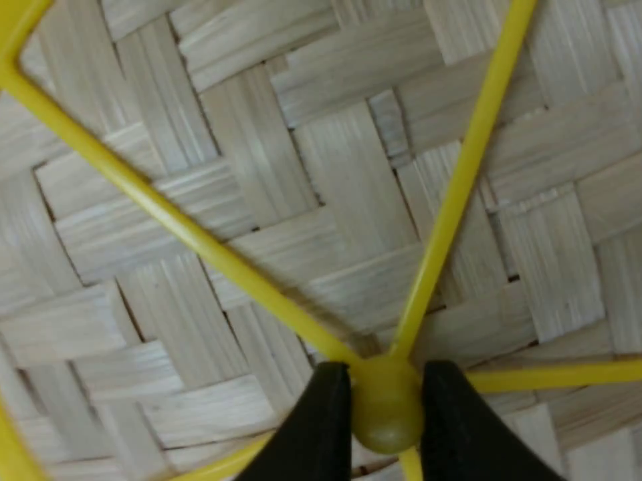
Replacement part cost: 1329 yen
(1) I'd like the distance from the camera to the surface at (154, 190). Measure in mm.
Solution: approximately 124mm
(2) how far away is the surface at (567, 318) from the camera in this shot
Measure in mm.
Solution: approximately 124mm
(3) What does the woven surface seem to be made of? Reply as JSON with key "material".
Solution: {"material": "bamboo or wood strips"}
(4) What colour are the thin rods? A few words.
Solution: Bright yellow
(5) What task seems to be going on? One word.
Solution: Grasping
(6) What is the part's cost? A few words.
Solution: 1329 yen
(7) Tell me the distance between the camera and the spot at (338, 200). Measure in mm.
Solution: approximately 120mm
